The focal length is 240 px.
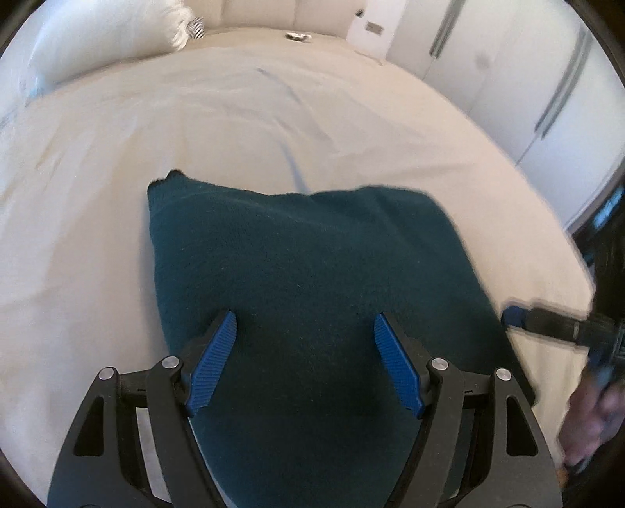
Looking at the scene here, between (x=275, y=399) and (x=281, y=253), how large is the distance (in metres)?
0.08

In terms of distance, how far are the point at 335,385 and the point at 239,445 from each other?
0.06 meters

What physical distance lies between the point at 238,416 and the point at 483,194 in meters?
0.43

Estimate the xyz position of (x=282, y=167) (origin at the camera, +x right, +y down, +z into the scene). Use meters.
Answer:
(-0.024, -0.089, 0.232)

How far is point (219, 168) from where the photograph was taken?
0.21 metres

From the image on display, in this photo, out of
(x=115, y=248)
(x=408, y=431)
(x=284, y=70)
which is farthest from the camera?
(x=284, y=70)

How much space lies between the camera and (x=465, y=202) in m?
0.28

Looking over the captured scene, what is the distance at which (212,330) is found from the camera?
0.09 m

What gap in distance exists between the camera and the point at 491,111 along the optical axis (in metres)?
1.09

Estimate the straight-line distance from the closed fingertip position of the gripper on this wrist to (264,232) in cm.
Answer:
5.7

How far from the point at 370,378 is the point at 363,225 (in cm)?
10.3

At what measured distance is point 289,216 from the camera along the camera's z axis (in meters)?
0.16

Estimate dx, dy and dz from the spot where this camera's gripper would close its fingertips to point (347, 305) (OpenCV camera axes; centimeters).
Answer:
(2.3, -0.7, 0.2)

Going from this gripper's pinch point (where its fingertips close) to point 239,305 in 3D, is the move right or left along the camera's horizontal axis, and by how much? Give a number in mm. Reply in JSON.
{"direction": "left", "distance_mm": 35}

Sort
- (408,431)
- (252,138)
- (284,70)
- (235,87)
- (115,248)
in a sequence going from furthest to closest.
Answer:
1. (284,70)
2. (235,87)
3. (252,138)
4. (115,248)
5. (408,431)

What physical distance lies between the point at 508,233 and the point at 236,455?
1.344ft

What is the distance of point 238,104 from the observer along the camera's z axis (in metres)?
0.30

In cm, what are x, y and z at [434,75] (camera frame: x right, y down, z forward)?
(100.8, -141.3, 130.7)

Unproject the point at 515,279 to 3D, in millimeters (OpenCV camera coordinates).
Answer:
(262, 30, 220)

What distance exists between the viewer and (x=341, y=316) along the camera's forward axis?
0.13m

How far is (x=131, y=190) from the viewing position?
0.18 metres

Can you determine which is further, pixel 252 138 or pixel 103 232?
pixel 252 138

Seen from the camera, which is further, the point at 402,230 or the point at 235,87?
the point at 235,87

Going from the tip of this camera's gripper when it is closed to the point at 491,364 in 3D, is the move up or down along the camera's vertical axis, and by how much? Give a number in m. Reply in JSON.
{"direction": "down", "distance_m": 0.046}

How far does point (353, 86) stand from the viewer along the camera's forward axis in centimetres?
44.3

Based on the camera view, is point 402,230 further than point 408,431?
Yes

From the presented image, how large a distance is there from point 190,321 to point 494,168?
0.62 metres
